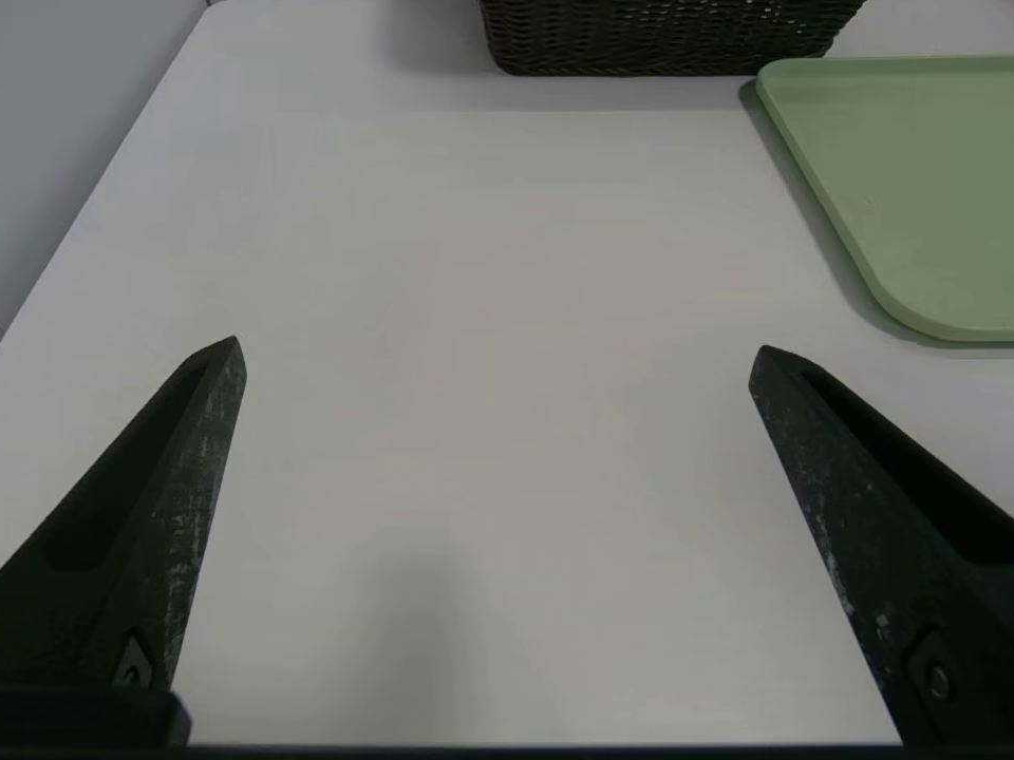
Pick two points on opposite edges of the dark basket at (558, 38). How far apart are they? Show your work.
Real size ≈ 23.4 cm
Edge pixels: (488, 38), (832, 38)
Size in the image = 832 − 488 = 344 px
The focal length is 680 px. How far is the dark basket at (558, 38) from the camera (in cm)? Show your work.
Distance = focal length × real size / size in the image = 680 × 23.4 / 344 = 46.3 cm
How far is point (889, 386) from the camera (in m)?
0.295
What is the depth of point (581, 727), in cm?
21.0
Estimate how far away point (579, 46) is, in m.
0.464
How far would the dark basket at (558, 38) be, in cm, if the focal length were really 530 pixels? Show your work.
Distance = focal length × real size / size in the image = 530 × 23.4 / 344 = 36.1 cm
